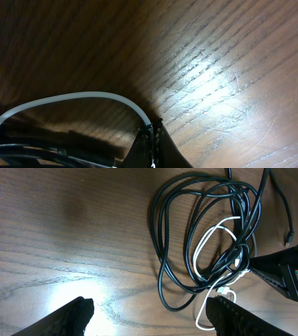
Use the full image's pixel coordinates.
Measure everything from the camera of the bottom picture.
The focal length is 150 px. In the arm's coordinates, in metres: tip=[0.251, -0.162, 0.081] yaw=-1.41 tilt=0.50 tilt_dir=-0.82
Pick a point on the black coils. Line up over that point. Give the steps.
Black coils: pixel (186, 238)
Where the gripper would land: (117, 267)
Gap right in the picture ≈ 0.095 m
Gap up in the picture ≈ 0.031 m
Picture right, in the arm's axes = (cos(yaw), sin(yaw)) = (cos(-1.41), sin(-1.41)) = (0.160, -0.987)
Picture up, in the arm's axes = (-sin(yaw), cos(yaw)) = (0.987, 0.160)
Move = gap right · picture right + gap up · picture up = 0.095 · (0.160, -0.987) + 0.031 · (0.987, 0.160) = (0.046, -0.089) m
Target = tip + move = (0.251, -0.162) + (0.046, -0.089) = (0.297, -0.251) m
Length of the move = √(0.046² + (-0.089)²) = 0.100 m
Lined up already (within 0.02 m)? 0.100 ≥ 0.02, so no
